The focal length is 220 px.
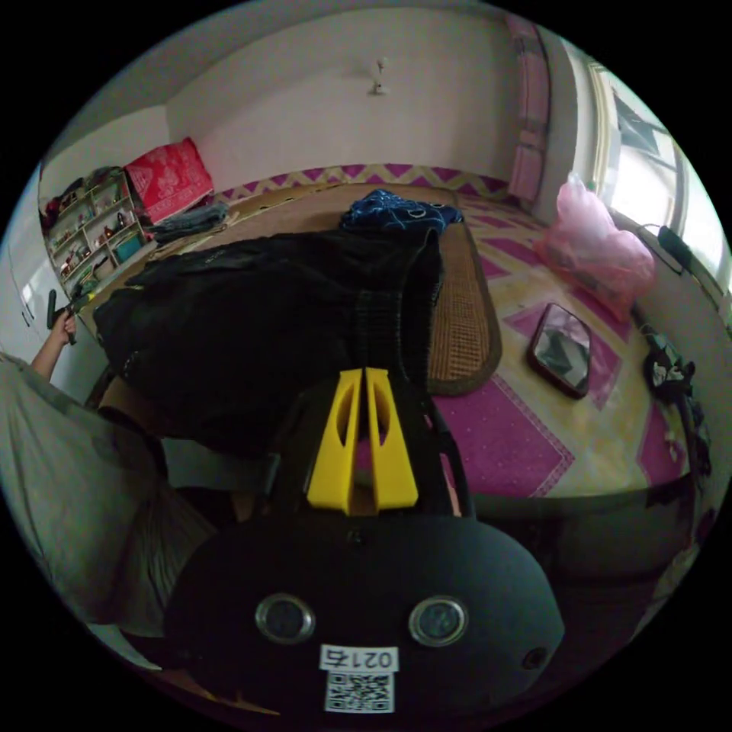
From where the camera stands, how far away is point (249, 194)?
1.89 meters

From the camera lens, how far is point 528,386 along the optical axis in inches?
9.00

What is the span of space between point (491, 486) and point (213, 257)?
2.653ft

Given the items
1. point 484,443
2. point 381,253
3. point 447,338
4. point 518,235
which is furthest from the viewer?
point 518,235

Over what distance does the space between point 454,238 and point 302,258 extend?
1.368 ft

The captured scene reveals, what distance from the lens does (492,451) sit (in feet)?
0.62

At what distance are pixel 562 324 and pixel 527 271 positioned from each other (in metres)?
0.23

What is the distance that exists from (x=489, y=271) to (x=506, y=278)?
42 millimetres

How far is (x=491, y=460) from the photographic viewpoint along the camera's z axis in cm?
18.3

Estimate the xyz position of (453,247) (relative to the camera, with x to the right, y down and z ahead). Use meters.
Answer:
(0.206, -0.314, 0.466)

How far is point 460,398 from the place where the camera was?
0.741ft

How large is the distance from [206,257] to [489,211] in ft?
4.53

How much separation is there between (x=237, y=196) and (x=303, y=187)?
1270 mm

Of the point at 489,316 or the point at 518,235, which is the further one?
the point at 518,235

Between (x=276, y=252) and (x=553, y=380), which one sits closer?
(x=553, y=380)

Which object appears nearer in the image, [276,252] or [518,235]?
[276,252]

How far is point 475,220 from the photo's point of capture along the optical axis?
718 mm

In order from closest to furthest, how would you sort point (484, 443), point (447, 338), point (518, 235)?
1. point (484, 443)
2. point (447, 338)
3. point (518, 235)

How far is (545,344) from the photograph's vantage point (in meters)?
0.25

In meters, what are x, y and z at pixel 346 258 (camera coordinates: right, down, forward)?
(-0.041, -0.203, 0.352)

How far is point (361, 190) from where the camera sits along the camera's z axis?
1209 mm

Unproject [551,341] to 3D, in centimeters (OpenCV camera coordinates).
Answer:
(27.1, -4.8, 25.6)

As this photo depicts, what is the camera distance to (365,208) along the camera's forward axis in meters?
0.54
